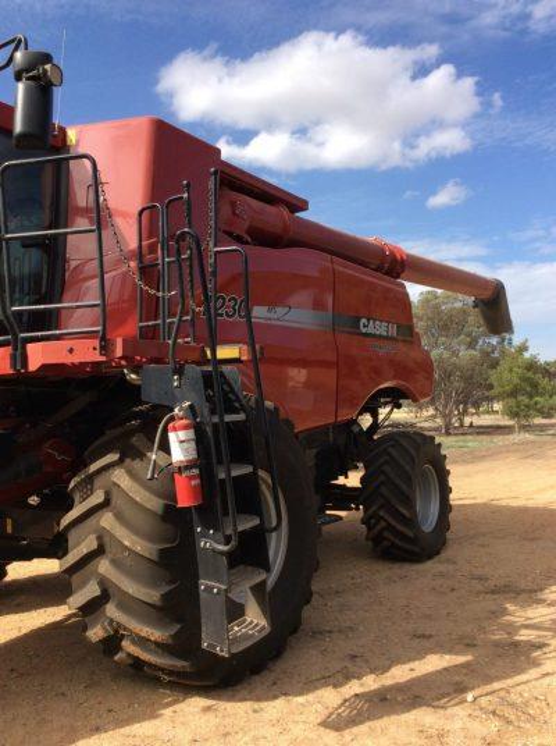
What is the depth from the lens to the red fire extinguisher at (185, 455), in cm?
306.4
